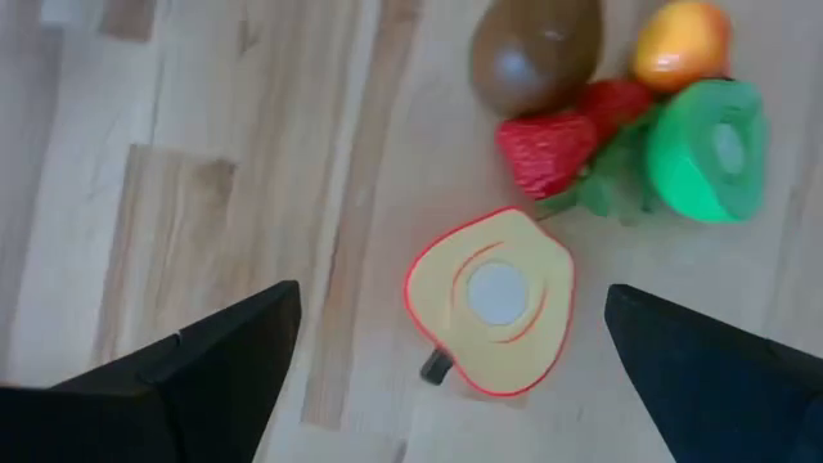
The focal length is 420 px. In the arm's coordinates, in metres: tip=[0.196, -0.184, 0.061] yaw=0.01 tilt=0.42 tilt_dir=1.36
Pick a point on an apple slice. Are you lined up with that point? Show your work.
Apple slice: pixel (490, 299)
Where the gripper would land: (437, 297)
Error right in the picture ≈ 0.018 m
Error up in the picture ≈ 0.000 m
Picture right, in the arm's axes = (cos(yaw), sin(yaw)) = (cos(0.01), sin(0.01)) = (1.000, 0.010)
Picture up, in the arm's axes = (-sin(yaw), cos(yaw)) = (-0.010, 1.000)
Move = error right * picture right + error up * picture up = 0.018 * (1.000, 0.010) + 0.000 * (-0.010, 1.000) = (0.018, 0.000) m
Target = tip + move = (0.196, -0.184) + (0.018, 0.000) = (0.214, -0.184) m
Length of the move = sqrt(0.018^2 + 0.000^2) = 0.018 m
Lined up (within 0.02 m)? 0.018 < 0.02, so yes
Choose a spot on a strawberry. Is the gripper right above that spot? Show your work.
Strawberry: pixel (551, 145)
Where the gripper would land: (437, 297)
Error right in the picture ≈ 0.039 m
Error up in the picture ≈ 0.051 m
Picture right, in the arm's axes = (cos(yaw), sin(yaw)) = (cos(0.01), sin(0.01)) = (1.000, 0.010)
Picture up, in the arm's axes = (-sin(yaw), cos(yaw)) = (-0.010, 1.000)
Move = error right * picture right + error up * picture up = 0.039 * (1.000, 0.010) + 0.051 * (-0.010, 1.000) = (0.038, 0.051) m
Target = tip + move = (0.196, -0.184) + (0.038, 0.051) = (0.234, -0.133) m
Length of the move = sqrt(0.038^2 + 0.051^2) = 0.064 m
Lined up (within 0.02 m)? 0.064 >= 0.02, so no
